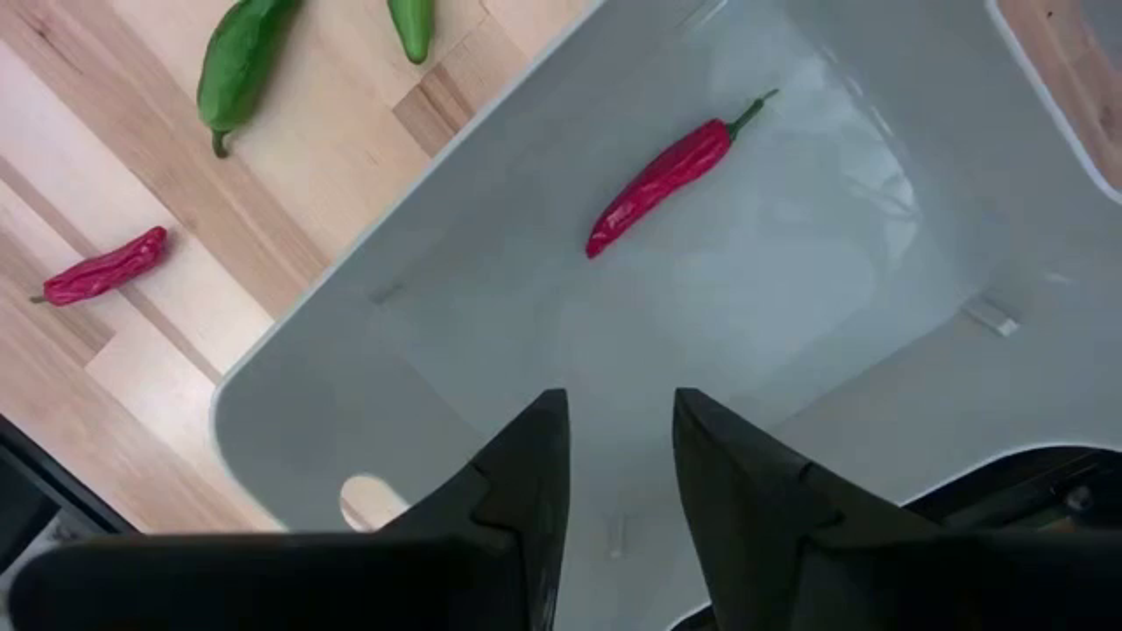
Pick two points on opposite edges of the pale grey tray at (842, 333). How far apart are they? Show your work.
Actual size ≈ 19.7 cm
Edge pixels: (233, 473), (1077, 140)
Size in pixels = √((1077 - 233)² + (473 - 140)²) = 907 px
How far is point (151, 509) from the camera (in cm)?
25.8
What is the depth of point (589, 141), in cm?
17.3
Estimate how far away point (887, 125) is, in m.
0.16
